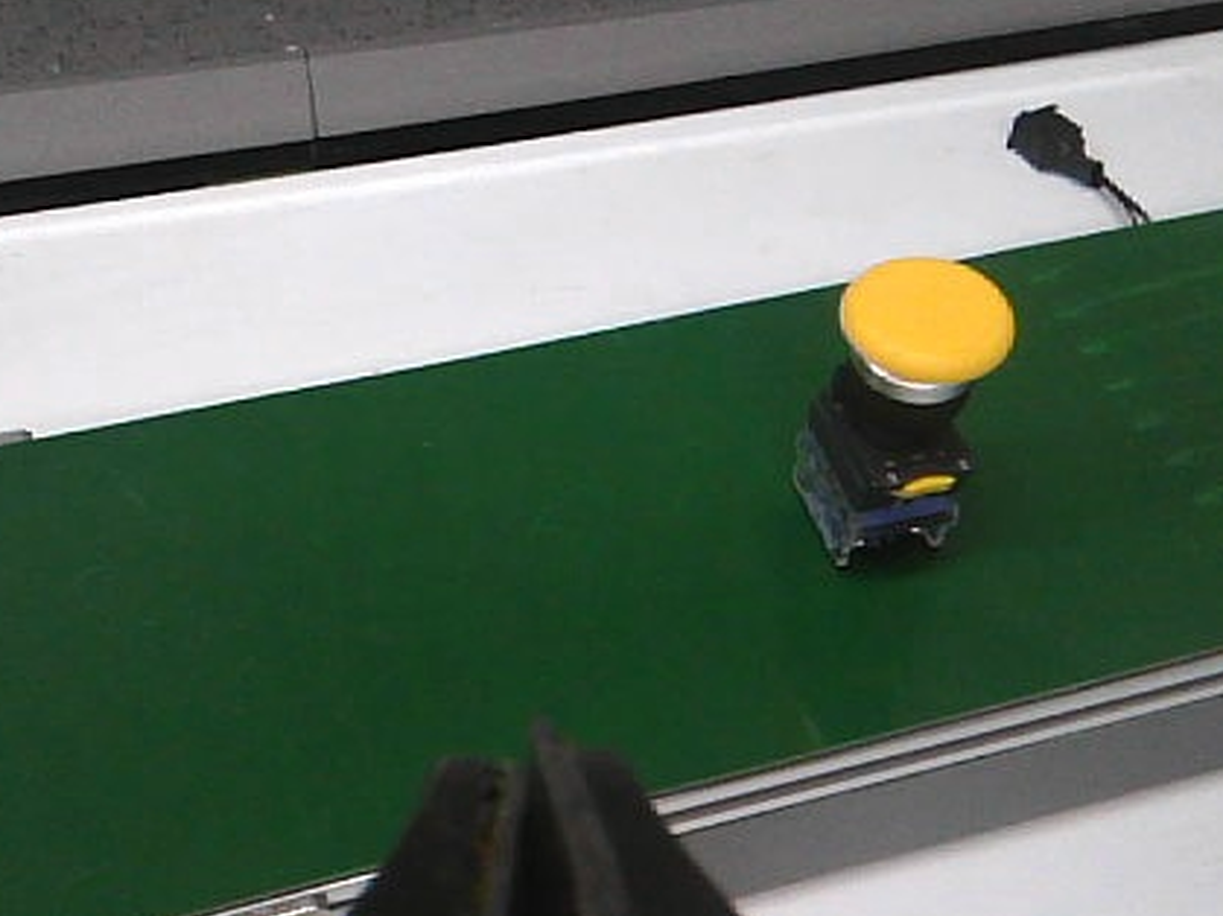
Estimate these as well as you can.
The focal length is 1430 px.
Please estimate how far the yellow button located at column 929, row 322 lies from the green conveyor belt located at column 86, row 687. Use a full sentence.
Taking depth into account, the yellow button located at column 929, row 322 and the green conveyor belt located at column 86, row 687 are 212 mm apart.
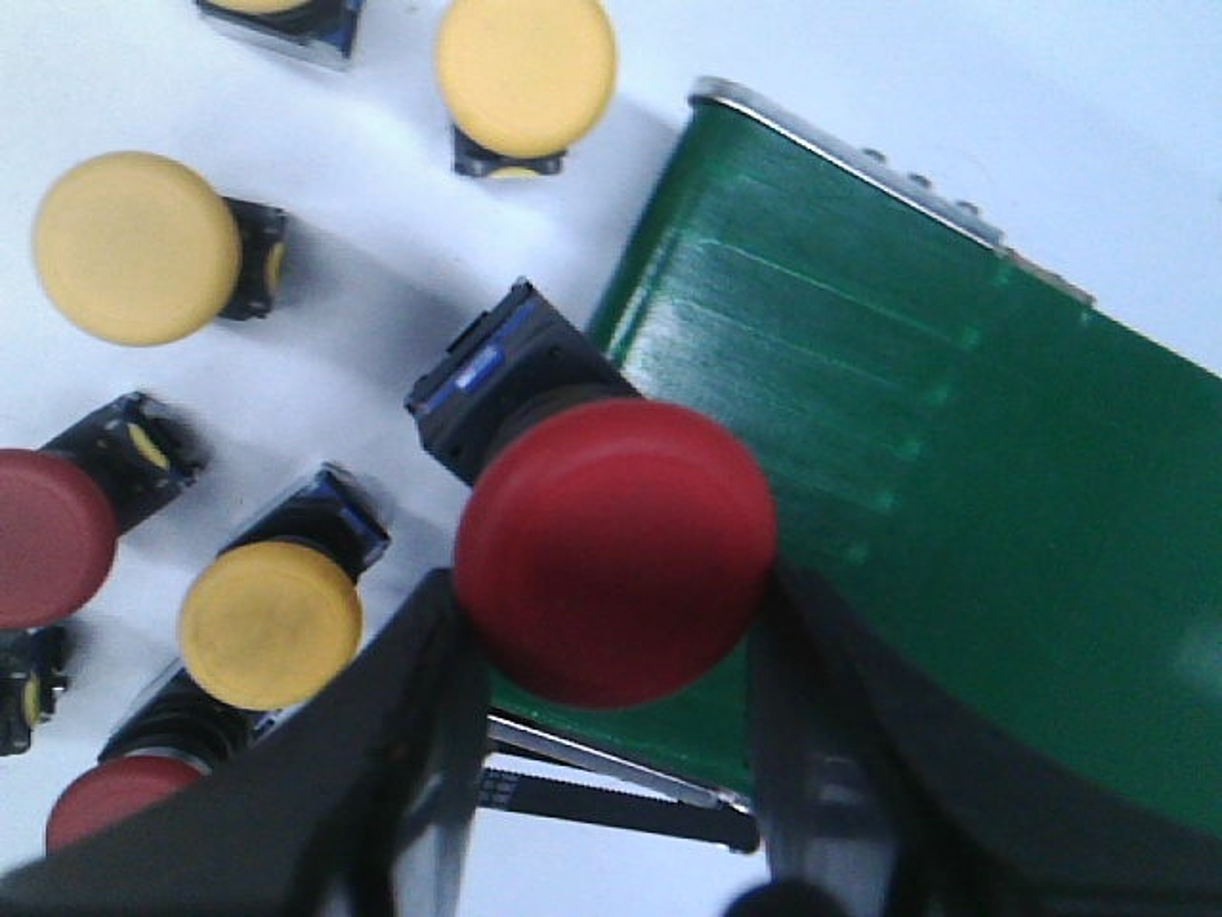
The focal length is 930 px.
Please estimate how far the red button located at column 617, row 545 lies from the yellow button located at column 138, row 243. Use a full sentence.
Taking depth into account, the red button located at column 617, row 545 and the yellow button located at column 138, row 243 are 132 mm apart.
